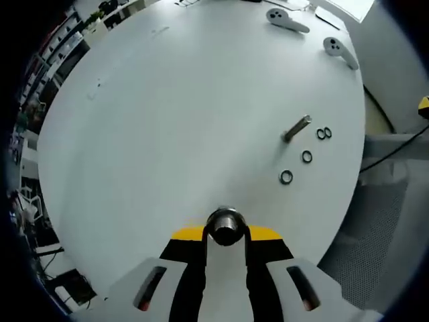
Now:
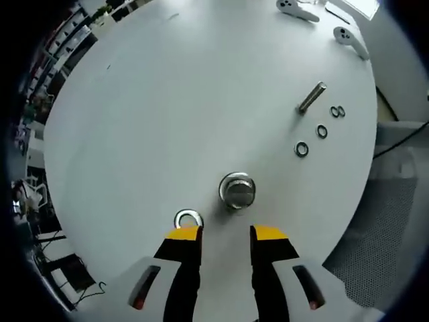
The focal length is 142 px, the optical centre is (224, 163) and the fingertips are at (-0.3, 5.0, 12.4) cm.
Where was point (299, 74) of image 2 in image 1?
[288, 94]
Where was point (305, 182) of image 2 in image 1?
[290, 206]
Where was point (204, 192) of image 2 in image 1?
[196, 208]
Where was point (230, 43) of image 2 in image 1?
[220, 63]
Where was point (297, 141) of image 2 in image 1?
[282, 169]
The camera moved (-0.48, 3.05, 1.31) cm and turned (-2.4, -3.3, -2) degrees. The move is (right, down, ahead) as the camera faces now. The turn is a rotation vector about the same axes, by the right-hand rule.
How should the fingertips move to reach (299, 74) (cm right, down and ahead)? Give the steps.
In image 1: (288, 94)
Lens distortion: too large to triangulate
Estimated depth ≈ 16.7 cm
Right of the camera ≈ 11.9 cm
Down from the camera ≈ -13.9 cm
Offset = (right, down, depth) - fingertips = (11.9, -13.9, 16.7) - (-0.3, 5.0, 12.4) = (12.2, -18.9, 4.3) cm
Would closing now pinch that exact spot? no
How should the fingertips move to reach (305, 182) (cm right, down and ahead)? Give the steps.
In image 1: (290, 206)
Lens distortion: too large to triangulate
Estimated depth ≈ 15.0 cm
Right of the camera ≈ 9.9 cm
Down from the camera ≈ 2.3 cm
Offset = (right, down, depth) - fingertips = (9.9, 2.3, 15.0) - (-0.3, 5.0, 12.4) = (10.2, -2.7, 2.6) cm
Would closing now pinch that exact spot? no
